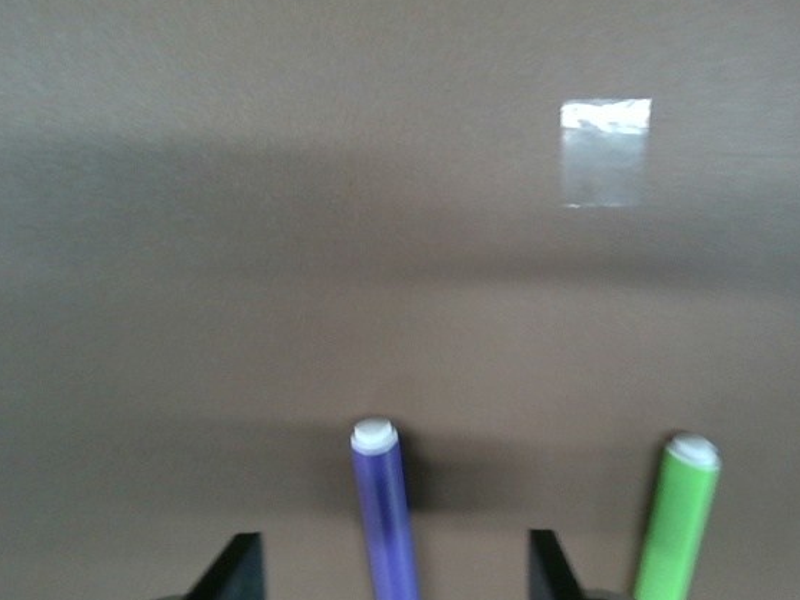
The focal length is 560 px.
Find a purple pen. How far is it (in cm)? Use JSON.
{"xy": [391, 541], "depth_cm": 18.7}
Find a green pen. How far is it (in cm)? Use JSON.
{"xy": [677, 536], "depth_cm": 19.1}
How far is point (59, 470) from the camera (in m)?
0.18
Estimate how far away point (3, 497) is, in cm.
18.7
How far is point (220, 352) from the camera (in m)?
0.17
